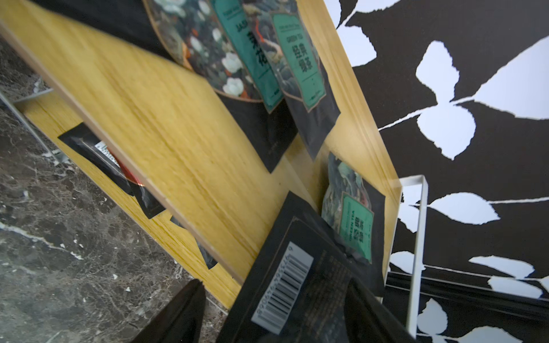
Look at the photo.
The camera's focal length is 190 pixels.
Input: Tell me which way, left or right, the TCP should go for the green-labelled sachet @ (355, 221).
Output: Right.
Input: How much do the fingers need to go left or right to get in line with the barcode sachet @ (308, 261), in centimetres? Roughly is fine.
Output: Just about 2 cm right.
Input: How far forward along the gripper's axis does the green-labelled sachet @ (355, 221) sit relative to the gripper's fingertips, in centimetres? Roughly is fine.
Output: Roughly 5 cm ahead of the tips.
